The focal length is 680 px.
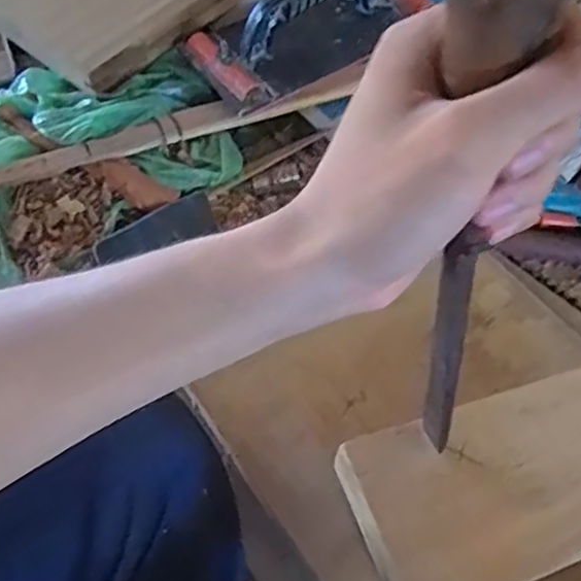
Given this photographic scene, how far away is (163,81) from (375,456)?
354 millimetres

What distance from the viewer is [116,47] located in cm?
54.9

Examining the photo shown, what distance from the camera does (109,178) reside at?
20.58 inches

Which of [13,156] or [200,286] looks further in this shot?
[13,156]

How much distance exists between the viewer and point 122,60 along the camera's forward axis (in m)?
0.553

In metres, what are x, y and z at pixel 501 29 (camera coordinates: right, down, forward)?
(0.058, -0.072, 0.185)

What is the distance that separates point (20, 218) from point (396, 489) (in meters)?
0.334

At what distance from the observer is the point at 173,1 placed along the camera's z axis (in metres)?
0.573

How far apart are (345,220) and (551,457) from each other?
0.256 metres

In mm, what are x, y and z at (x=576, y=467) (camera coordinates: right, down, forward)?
(159, 98, 398)

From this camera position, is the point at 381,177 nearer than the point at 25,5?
Yes

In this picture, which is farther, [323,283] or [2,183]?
[2,183]

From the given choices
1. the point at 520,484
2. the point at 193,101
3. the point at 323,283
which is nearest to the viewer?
the point at 323,283

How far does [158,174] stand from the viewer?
0.531 metres

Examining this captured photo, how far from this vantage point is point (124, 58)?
1.814ft

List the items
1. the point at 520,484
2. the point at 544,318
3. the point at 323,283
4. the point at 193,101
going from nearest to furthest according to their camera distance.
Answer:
the point at 323,283 → the point at 520,484 → the point at 544,318 → the point at 193,101

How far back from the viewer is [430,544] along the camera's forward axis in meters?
0.371

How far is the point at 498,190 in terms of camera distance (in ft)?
0.736

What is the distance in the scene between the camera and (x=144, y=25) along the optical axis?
56.2cm

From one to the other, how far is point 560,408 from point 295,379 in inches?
6.31

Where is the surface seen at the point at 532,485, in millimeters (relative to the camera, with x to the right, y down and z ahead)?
(132, 106, 391)

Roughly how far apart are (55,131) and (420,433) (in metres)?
0.355

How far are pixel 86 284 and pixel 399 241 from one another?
0.401 ft
